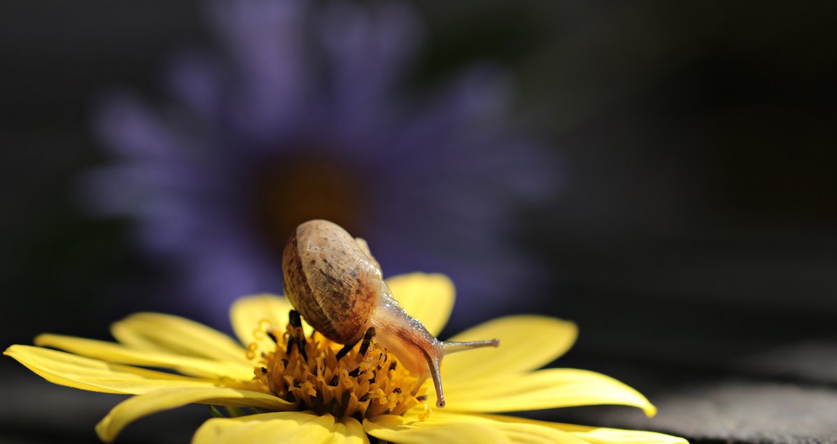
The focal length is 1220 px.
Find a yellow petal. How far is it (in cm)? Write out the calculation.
Location: (147, 358)
Endpoints: (35, 338), (251, 375)
Apparent size = sqrt((251 - 35)^2 + (375 - 338)^2) = 219 px
True size ≈ 2.0 cm
Distance from the camera = focal length * true size / apparent size = 1220 * 2.0 / 219 = 11.1 cm
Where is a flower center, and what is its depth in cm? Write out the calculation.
Location: (336, 376)
Endpoints: (261, 356), (425, 398)
Apparent size = sqrt((425 - 261)^2 + (398 - 356)^2) = 169 px
True size ≈ 1.5 cm
Distance from the camera = focal length * true size / apparent size = 1220 * 1.5 / 169 = 10.8 cm
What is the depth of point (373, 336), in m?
0.108
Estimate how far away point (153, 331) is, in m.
0.125
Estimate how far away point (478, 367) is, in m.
0.124
